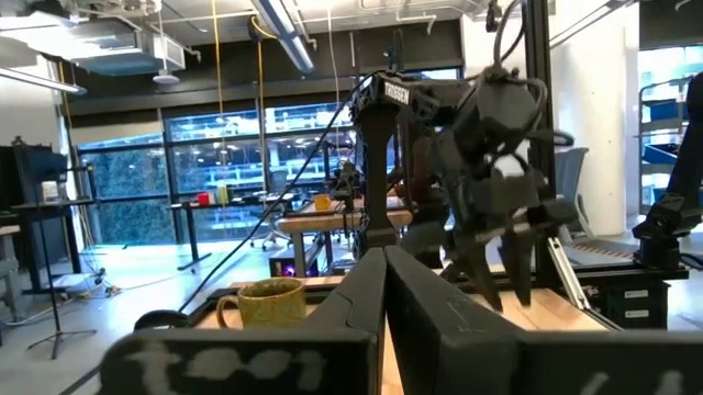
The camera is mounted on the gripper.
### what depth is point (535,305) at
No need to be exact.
69cm

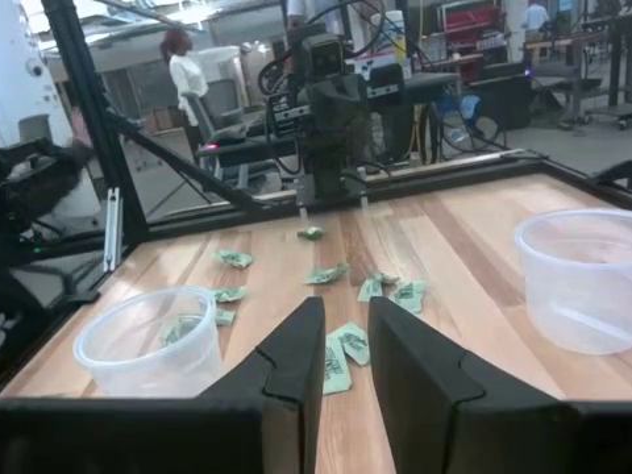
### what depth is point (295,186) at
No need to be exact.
81cm

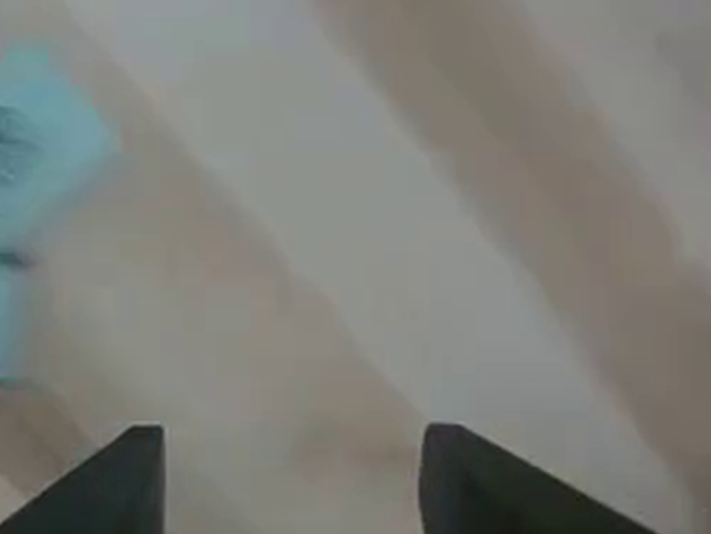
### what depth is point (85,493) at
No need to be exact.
8cm

